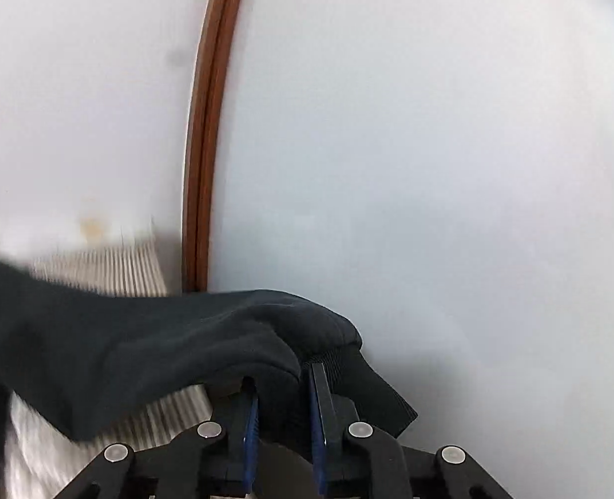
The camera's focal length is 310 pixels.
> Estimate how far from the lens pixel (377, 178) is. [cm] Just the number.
21.6
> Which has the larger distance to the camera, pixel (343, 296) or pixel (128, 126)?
pixel (128, 126)
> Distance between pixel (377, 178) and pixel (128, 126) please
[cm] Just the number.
41.4
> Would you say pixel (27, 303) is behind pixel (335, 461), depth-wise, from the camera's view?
Yep.
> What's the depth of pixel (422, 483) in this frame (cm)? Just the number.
5.7
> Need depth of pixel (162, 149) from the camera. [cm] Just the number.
46.0
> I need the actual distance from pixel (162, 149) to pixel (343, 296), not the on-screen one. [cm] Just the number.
39.9
